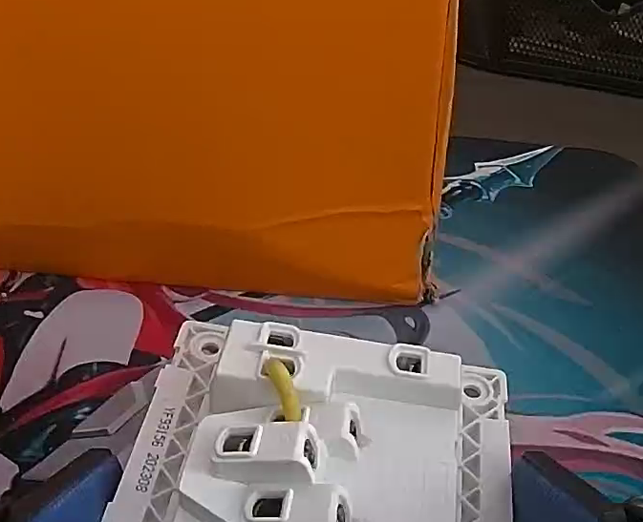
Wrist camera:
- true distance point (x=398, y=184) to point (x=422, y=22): 1.8 in
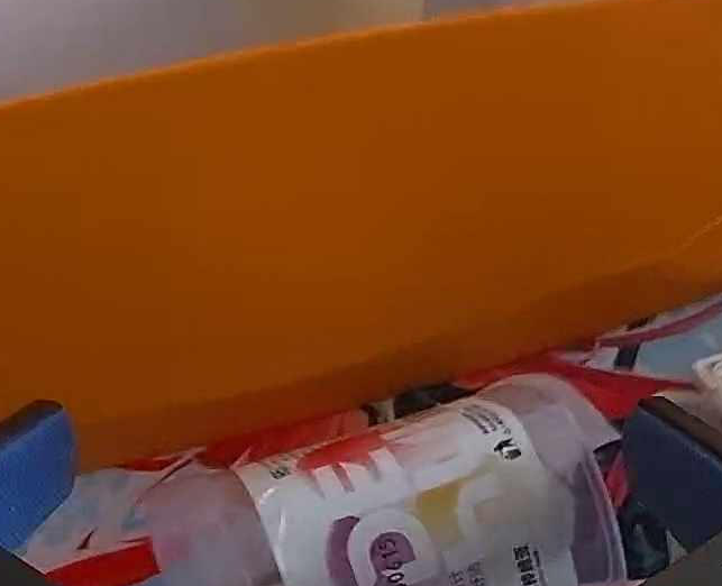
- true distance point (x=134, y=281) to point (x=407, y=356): 2.9 in
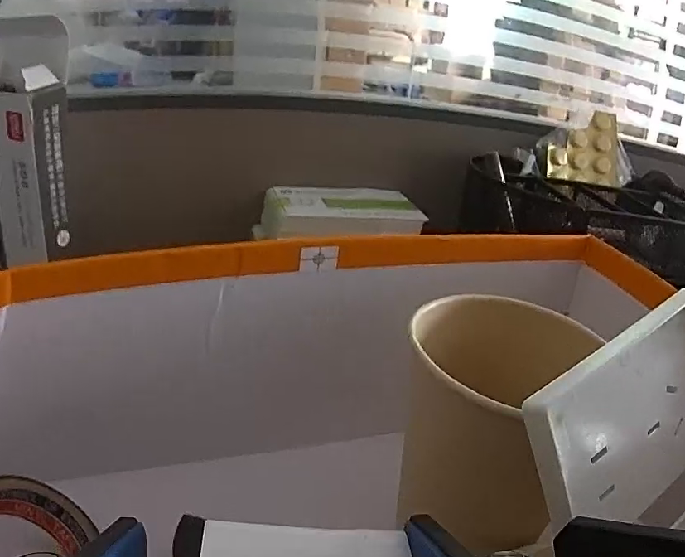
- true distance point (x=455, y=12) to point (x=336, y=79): 3.8 in
